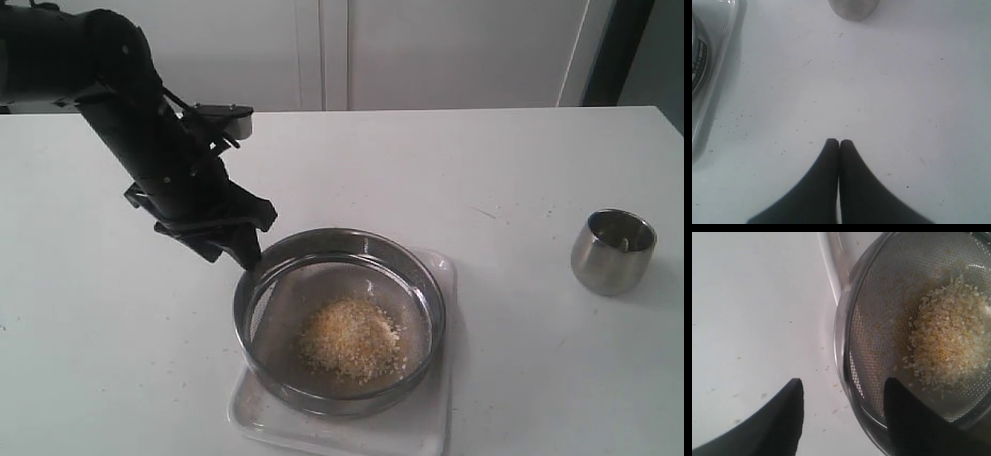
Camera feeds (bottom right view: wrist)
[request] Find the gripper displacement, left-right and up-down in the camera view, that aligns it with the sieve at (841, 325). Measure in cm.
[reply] left: 0.1 cm, then up: 0.9 cm
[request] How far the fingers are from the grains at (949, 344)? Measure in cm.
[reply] 12.5 cm
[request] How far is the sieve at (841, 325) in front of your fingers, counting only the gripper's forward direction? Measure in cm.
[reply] 8.6 cm
